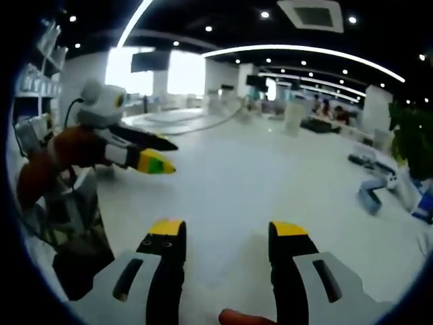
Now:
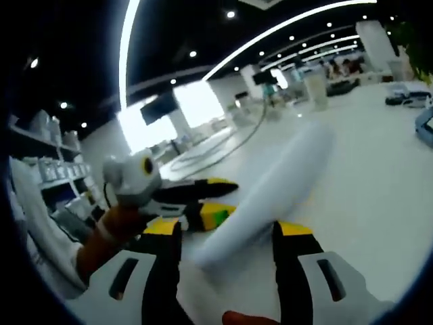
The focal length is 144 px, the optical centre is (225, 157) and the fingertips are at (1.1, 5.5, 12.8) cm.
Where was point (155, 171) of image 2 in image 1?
[121, 109]
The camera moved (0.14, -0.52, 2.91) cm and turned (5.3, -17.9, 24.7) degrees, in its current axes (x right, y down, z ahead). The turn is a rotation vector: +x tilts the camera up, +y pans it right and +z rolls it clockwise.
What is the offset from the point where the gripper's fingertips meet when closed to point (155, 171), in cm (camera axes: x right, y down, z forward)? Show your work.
Same point in image 1: (121, 109)
Lens distortion: too large to triangulate
Depth by eye ≈ 19.4 cm
Right of the camera ≈ -10.4 cm
Down from the camera ≈ 2.1 cm
Offset = (right, down, depth) - fingertips = (-10.4, 2.1, 19.4) - (1.1, 5.5, 12.8) = (-11.5, -3.4, 6.6) cm
Between the fingers? no
